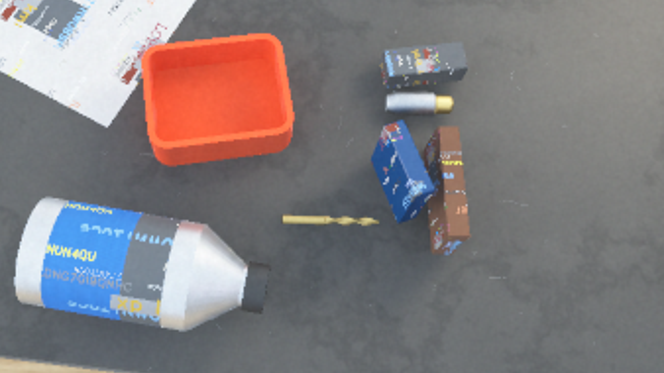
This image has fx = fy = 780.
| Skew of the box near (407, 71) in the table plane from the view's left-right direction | 9° |
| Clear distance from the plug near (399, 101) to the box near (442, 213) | 2.4 cm |
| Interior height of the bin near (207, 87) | 3.0 cm |
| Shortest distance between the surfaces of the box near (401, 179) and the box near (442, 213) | 0.9 cm |
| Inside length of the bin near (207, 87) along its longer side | 8.8 cm |
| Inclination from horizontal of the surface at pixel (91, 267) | 20° |
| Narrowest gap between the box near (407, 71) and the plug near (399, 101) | 0.7 cm |
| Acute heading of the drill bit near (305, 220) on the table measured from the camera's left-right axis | 0° |
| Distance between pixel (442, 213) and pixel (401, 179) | 3.4 cm |
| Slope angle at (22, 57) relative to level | 0° |
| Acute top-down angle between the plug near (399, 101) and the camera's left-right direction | 1° |
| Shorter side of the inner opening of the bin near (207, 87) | 6.8 cm |
